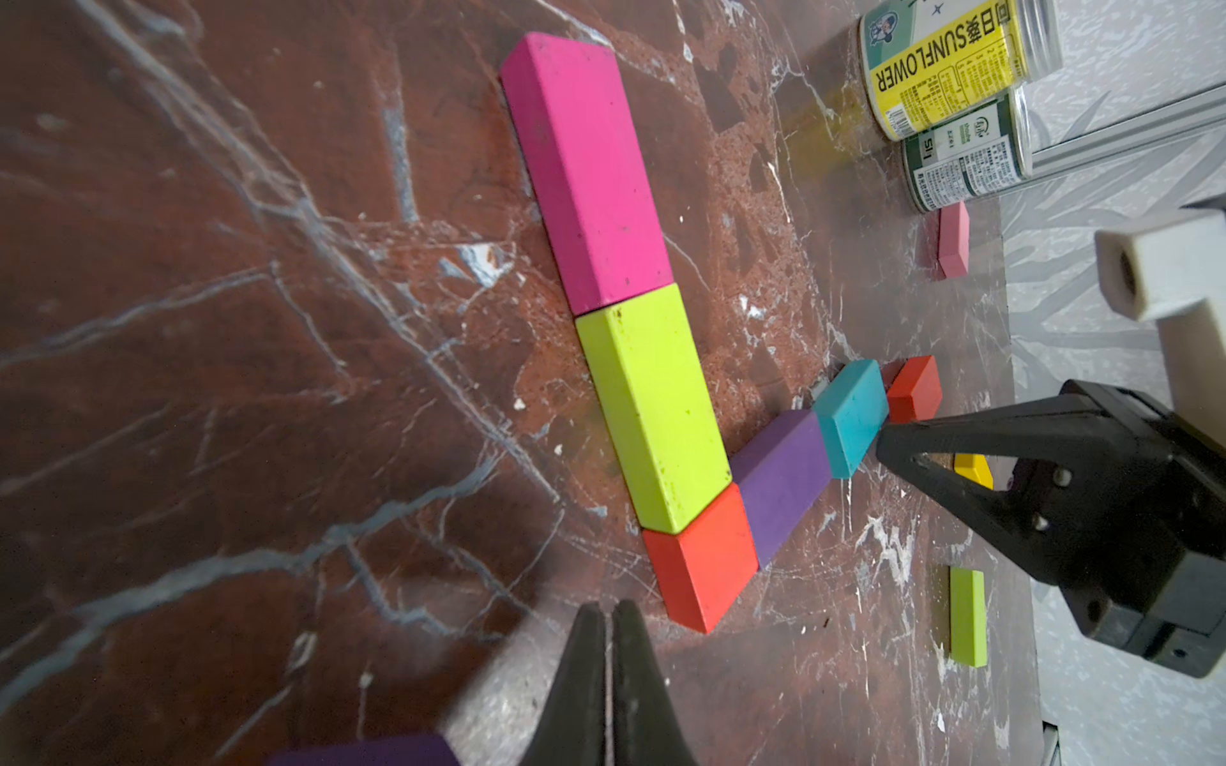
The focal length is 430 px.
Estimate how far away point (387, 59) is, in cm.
9.1
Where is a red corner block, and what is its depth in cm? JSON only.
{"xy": [704, 562], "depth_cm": 12.1}
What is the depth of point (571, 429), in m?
0.11
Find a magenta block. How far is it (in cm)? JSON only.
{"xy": [568, 105], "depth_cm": 10.2}
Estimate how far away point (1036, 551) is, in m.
0.18
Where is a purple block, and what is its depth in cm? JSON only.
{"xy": [781, 466], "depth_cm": 15.2}
